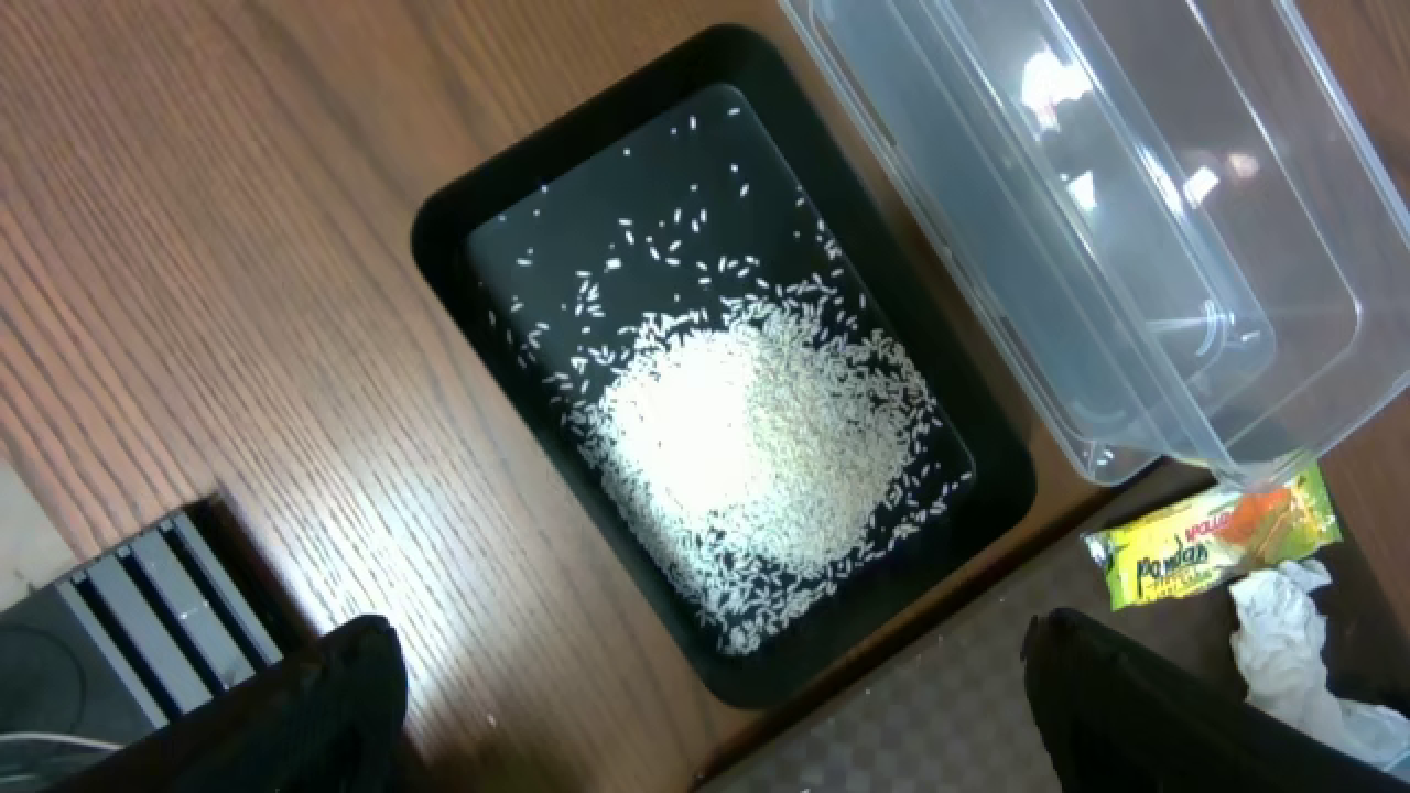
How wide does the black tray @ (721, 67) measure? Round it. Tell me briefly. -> The black tray @ (721, 67) is roughly 20 centimetres across.
